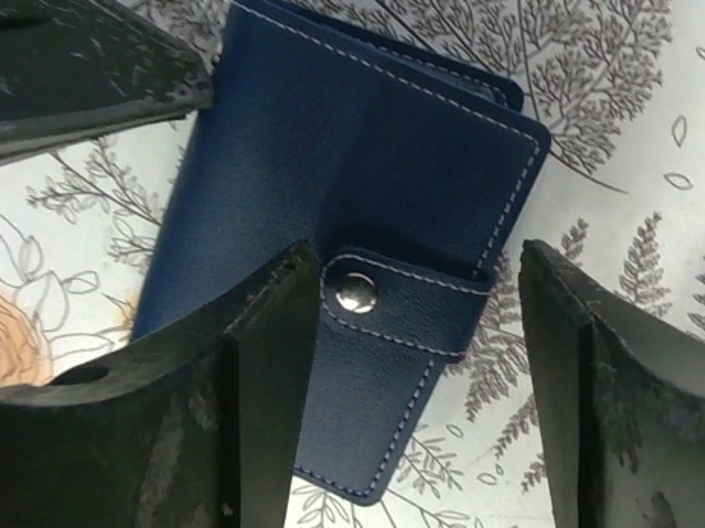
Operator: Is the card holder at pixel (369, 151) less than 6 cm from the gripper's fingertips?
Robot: Yep.
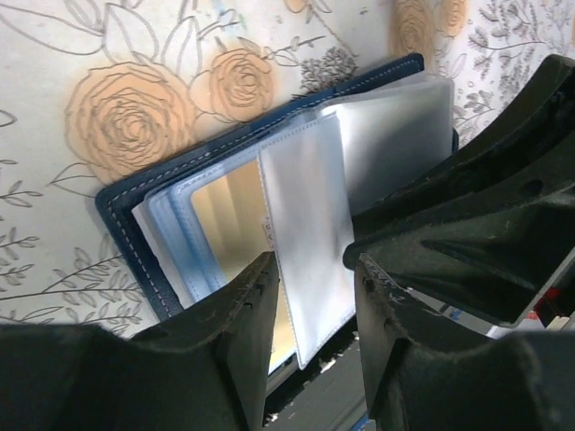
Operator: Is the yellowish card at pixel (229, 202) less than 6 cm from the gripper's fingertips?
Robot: Yep.
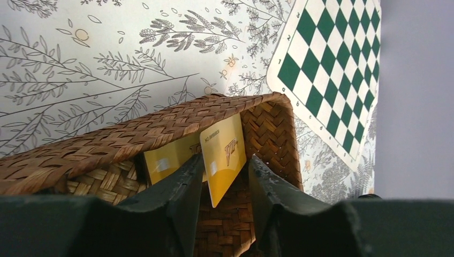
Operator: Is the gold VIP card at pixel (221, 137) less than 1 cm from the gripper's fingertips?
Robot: Nope.
